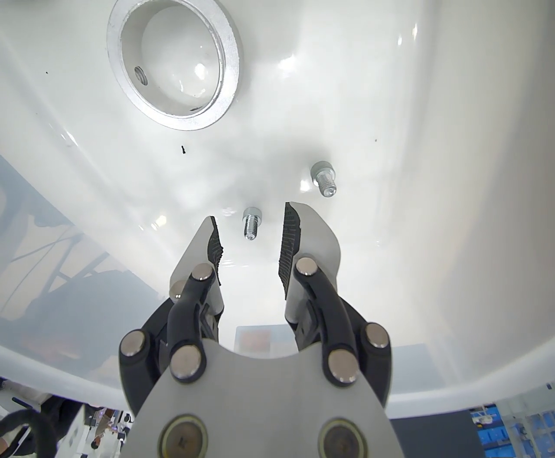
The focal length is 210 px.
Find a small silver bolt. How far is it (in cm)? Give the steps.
Pixel: (251, 223)
Endpoints: (250, 240), (252, 207)
Apparent size = √((252 - 250)² + (240 - 207)²) = 33 px
Actual size ≈ 2.2 cm
Distance = focal length × actual size / apparent size = 210 × 2.2 / 33 = 14.0 cm
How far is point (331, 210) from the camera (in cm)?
13.4
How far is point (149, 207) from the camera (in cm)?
14.1
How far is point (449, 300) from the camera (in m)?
0.193
